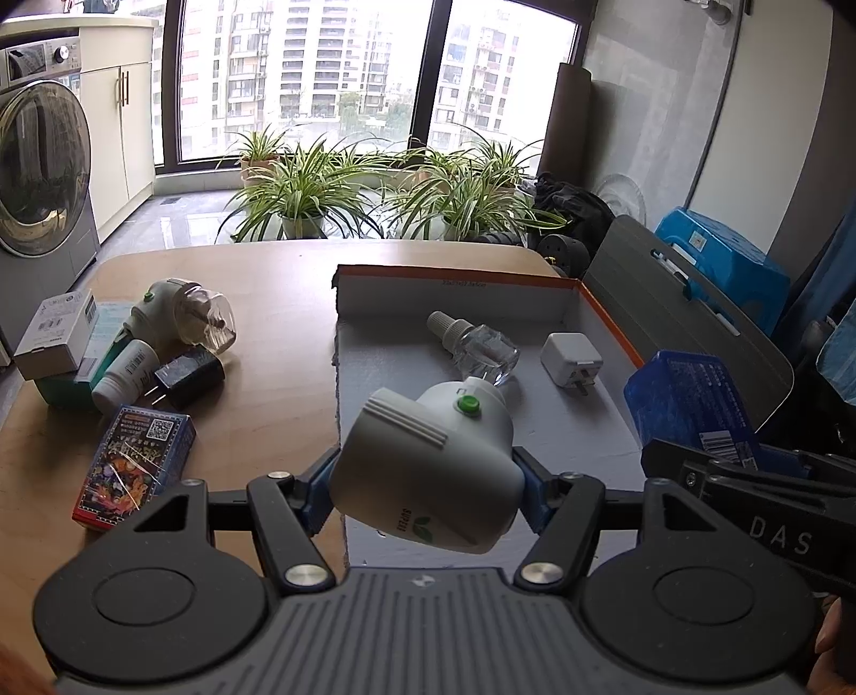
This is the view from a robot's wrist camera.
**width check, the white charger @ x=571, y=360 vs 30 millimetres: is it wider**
Yes

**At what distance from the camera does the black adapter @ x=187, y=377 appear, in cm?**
23.7 centimetres

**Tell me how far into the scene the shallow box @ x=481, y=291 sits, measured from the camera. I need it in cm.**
34.7 centimetres

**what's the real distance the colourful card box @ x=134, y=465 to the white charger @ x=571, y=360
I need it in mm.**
311 millimetres

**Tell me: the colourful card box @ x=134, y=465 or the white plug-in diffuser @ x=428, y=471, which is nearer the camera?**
The white plug-in diffuser

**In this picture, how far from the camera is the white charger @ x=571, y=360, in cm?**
29.7 centimetres

